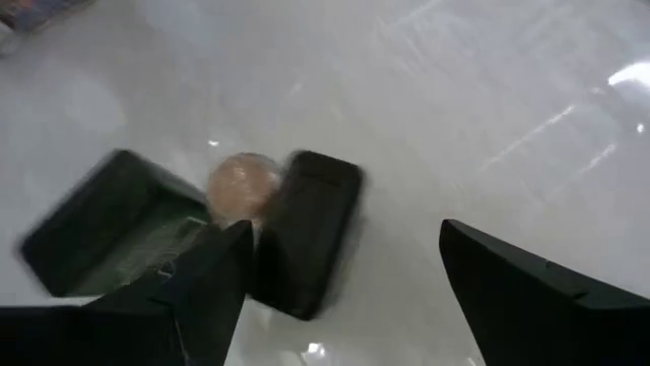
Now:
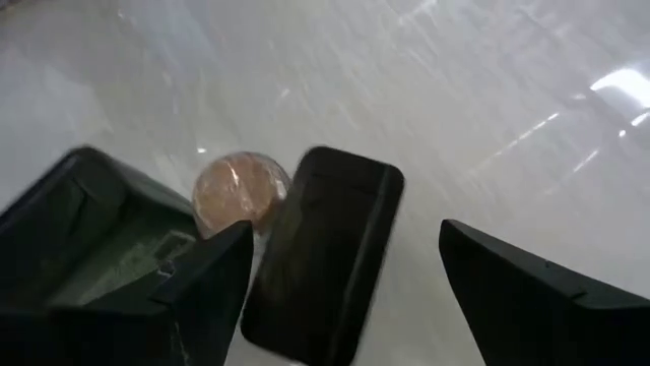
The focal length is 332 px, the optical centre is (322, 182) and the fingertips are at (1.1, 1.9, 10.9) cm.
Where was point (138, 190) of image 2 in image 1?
[164, 185]
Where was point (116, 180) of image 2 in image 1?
[147, 177]
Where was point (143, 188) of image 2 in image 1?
[168, 183]
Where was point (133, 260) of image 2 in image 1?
[157, 239]
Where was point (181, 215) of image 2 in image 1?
[196, 203]
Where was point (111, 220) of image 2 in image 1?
[143, 206]
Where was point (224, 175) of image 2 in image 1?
[231, 171]
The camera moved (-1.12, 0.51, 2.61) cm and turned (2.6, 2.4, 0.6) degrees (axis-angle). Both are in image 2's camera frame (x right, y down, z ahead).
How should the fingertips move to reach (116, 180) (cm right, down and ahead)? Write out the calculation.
In image 1: (147, 177)
Lens distortion: small
Without the rotation = (147, 177) rotated by (-2.6, -2.4, -0.6) degrees = (129, 194)
Disparity in y = 194 - 180 = 14 px
Pixels from centre = 194 - 182 = 12 px
Depth = (focal length * move down - pixels from centre * move ahead) / disparity = (332 * 0.51 - 12 * 2.61) / 14 = (169.32 - 31.32) / 14 = 138 / 14 = 9.9 cm
Right of the camera = (x - centre x) * depth / focal length = (116 - 322) * 9.9 / 332 = -6.1 cm
Down from the camera = (y - centre y) * depth / focal length = (180 - 182) * 9.9 / 332 = -0.1 cm
From the fingertips = (right, down, depth) - fingertips = (-6.1, -0.1, 9.9) - (1.1, 1.9, 10.9) = (-7.2, -2.0, -1.0) cm
Between the fingers? no
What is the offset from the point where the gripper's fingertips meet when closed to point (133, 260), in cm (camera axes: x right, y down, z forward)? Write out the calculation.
In image 1: (157, 239)
Lens distortion: small
Without the rotation = (157, 239) rotated by (-2.6, -2.4, -0.6) degrees = (138, 258)
Disparity in x = 138 - 133 = 5 px, too small to triangulate
Estimated depth ≈ 11.6 cm
Right of the camera = (x - centre x) * depth / focal length = (133 - 322) * 11.6 / 332 = -6.6 cm
Down from the camera = (y - centre y) * depth / focal length = (260 - 182) * 11.6 / 332 = 2.7 cm
From the fingertips = (right, down, depth) - fingertips = (-6.6, 2.7, 11.6) - (1.1, 1.9, 10.9) = (-7.7, 0.8, 0.7) cm
Between the fingers? no
